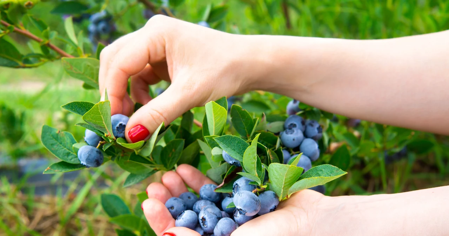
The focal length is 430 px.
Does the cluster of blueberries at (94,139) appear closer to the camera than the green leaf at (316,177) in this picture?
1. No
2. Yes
1
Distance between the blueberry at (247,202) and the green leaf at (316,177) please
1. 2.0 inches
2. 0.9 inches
1
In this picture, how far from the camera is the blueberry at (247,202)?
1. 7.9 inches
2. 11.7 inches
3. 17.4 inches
2
